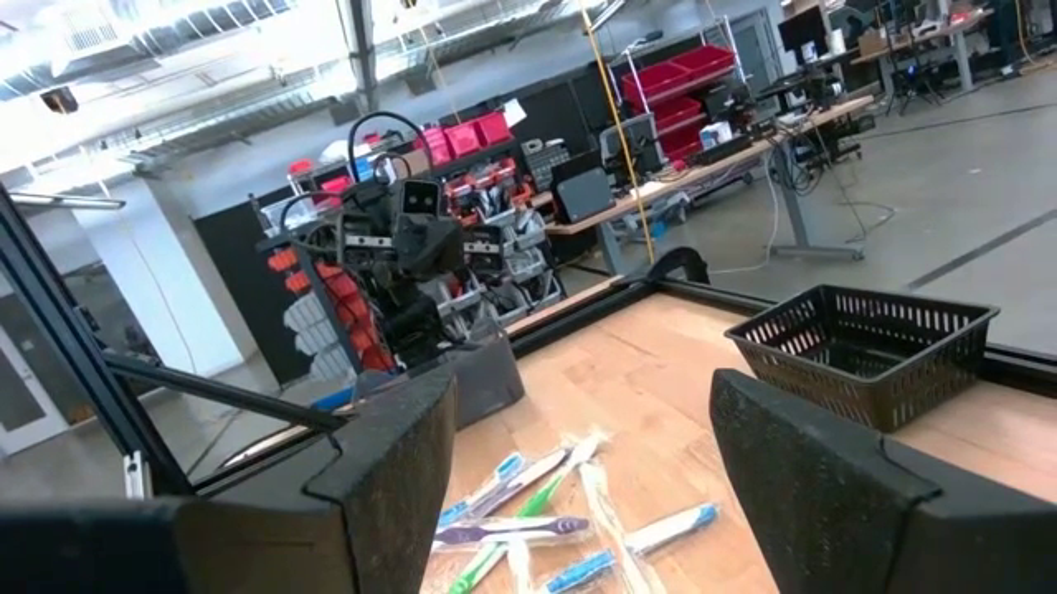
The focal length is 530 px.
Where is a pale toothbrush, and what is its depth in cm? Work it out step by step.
Position in the image: (691, 518)
Edges: (628, 548), (716, 506)
Size in pixels = √((716 − 628)² + (548 − 506)²) = 98 px
True size ≈ 6.3 cm
Distance from the camera = focal length × true size ÷ size in pixels = 530 × 6.3 ÷ 98 = 34.1 cm
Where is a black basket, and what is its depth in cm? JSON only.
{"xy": [871, 352], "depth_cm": 43.6}
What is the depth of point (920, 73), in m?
5.29
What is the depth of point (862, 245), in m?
2.92
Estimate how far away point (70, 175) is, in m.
4.37
